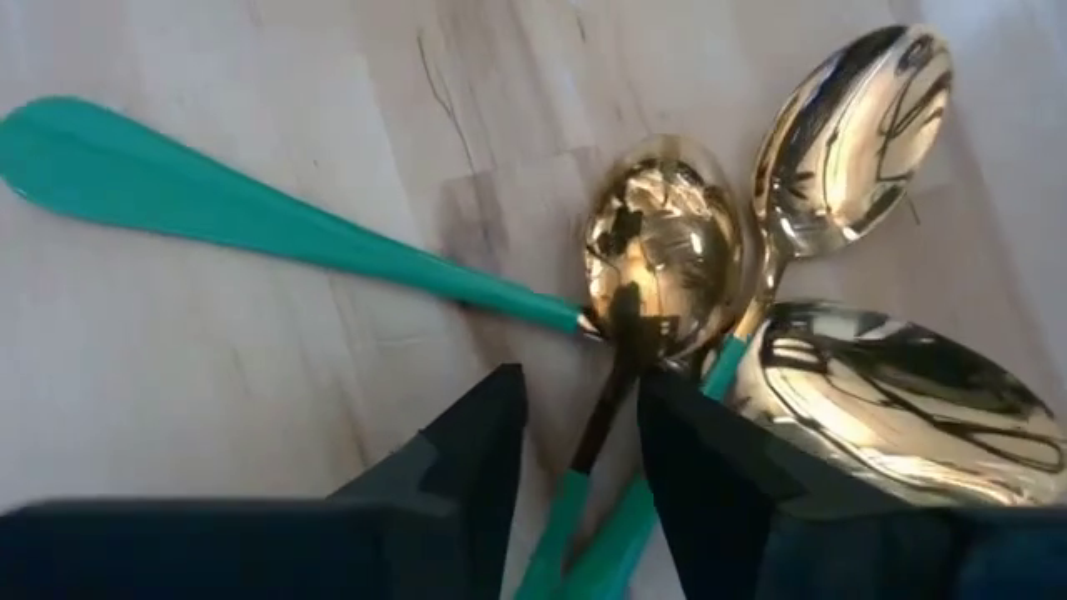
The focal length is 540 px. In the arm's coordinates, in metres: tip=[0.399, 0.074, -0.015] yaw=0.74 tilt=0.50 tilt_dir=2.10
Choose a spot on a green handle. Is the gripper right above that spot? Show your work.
Green handle: pixel (90, 165)
Going straight down, the gripper lands at: (583, 387)
Offset right in the image ≈ -0.092 m
Offset up in the image ≈ 0.040 m
Image right, in the arm's axes = (cos(yaw), sin(yaw)) = (cos(0.74), sin(0.74)) = (0.738, 0.674)
Image up, in the arm's axes = (-sin(yaw), cos(yaw)) = (-0.674, 0.738)
Move = offset right * image right + offset up * image up = -0.092 * (0.738, 0.674) + 0.040 * (-0.674, 0.738) = (-0.095, -0.032) m
New position = tip + move = (0.399, 0.074) + (-0.095, -0.032) = (0.304, 0.042) m
Length of the move = sqrt((-0.095)^2 + (-0.032)^2) = 0.100 m
Lined up (within 0.02 m)? 0.100 >= 0.02, so no
